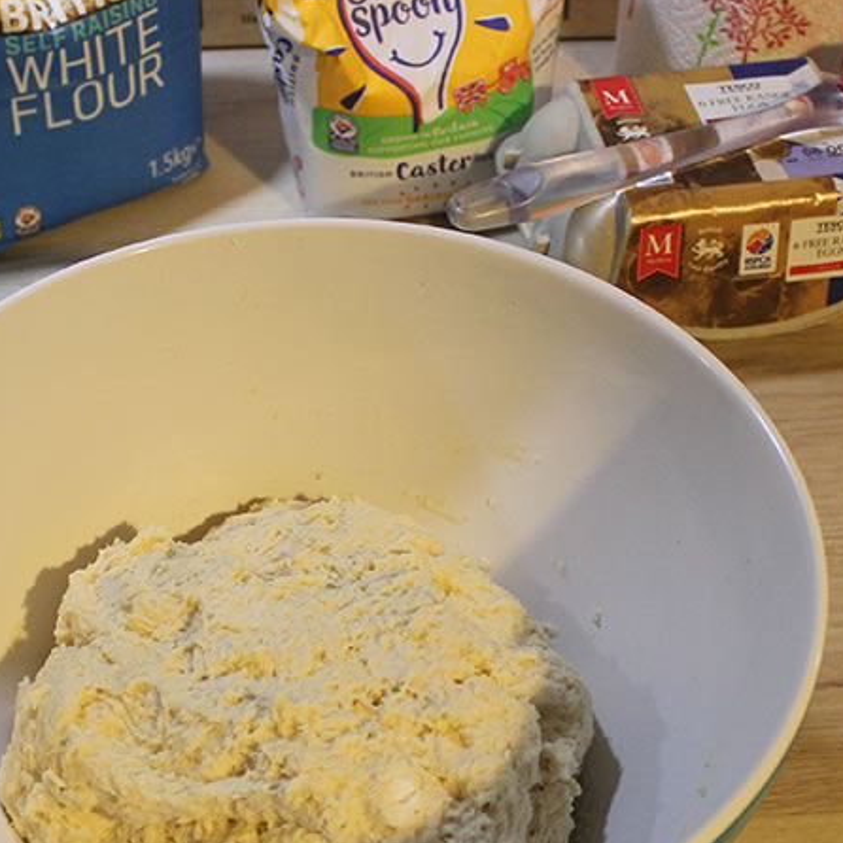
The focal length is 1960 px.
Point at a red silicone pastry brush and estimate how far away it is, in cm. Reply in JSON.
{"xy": [836, 101], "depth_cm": 72.2}
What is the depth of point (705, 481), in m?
0.565
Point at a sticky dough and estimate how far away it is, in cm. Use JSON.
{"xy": [299, 743], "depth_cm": 53.1}
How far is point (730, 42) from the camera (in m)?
0.769
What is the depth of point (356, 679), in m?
0.549
